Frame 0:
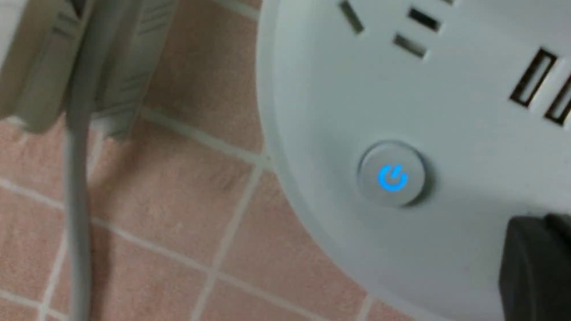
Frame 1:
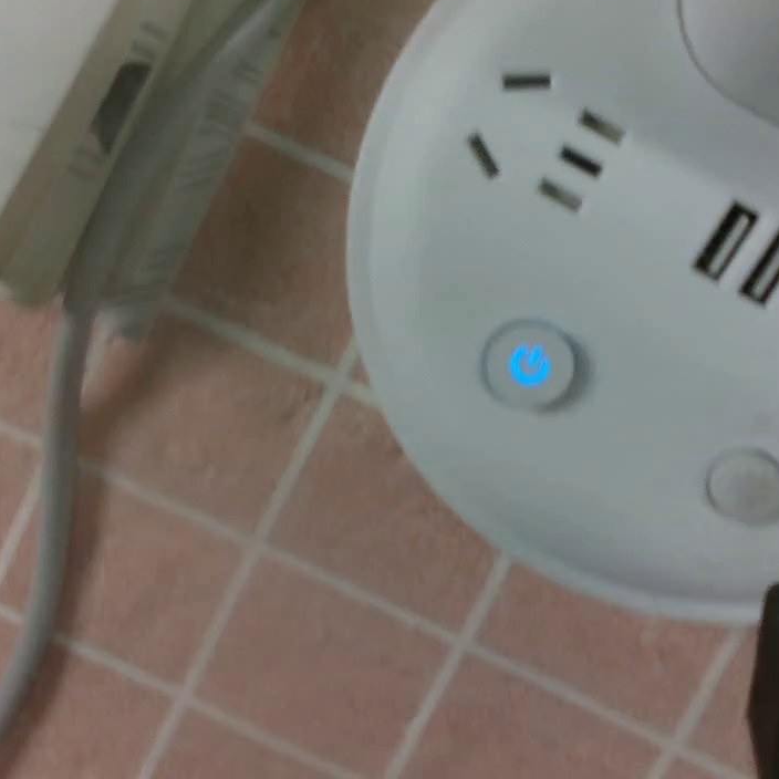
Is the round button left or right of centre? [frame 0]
right
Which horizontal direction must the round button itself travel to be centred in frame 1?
left
